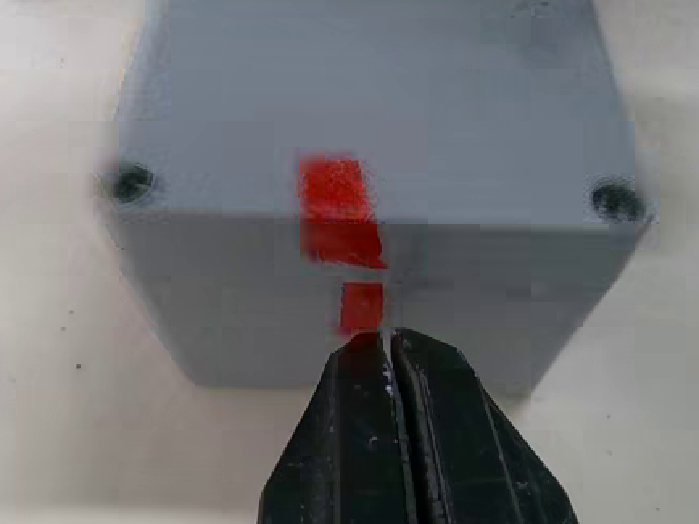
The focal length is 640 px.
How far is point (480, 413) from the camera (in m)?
0.07
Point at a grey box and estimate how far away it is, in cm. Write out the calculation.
Position in the image: (445, 63)
Endpoints: (121, 162), (633, 162)
Size in the image = 633 − 121 = 512 px
Actual size ≈ 6.8 cm
Depth = focal length × actual size ÷ size in the image = 640 × 6.8 ÷ 512 = 8.5 cm
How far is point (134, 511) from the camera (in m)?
0.12
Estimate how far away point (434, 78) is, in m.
0.09
